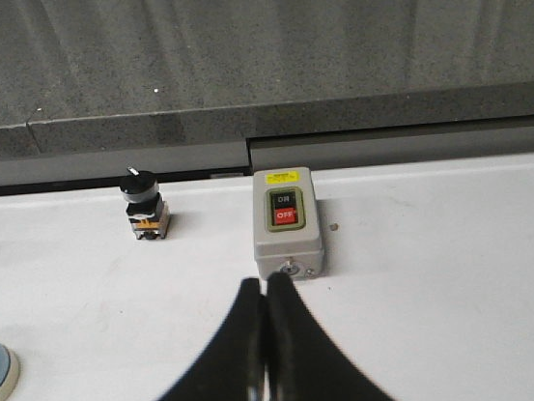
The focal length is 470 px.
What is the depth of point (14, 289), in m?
0.445
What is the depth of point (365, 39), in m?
0.583
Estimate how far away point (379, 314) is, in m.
0.385
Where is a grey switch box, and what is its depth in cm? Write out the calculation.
Location: (287, 227)
Opposite edges: (253, 224), (318, 222)
Size in pixels = √((318 - 253)² + (224 - 222)²) = 65 px
Physical size ≈ 5.6 cm
Distance = focal length × physical size / size in pixels = 470 × 5.6 / 65 = 40.5 cm
